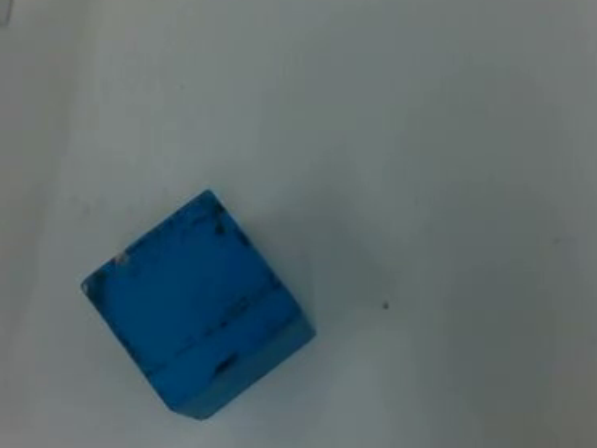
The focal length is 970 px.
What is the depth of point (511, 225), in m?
0.34
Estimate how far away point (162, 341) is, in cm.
28.8
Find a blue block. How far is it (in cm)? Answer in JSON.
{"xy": [193, 301], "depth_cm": 29.0}
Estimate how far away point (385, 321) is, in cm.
33.5
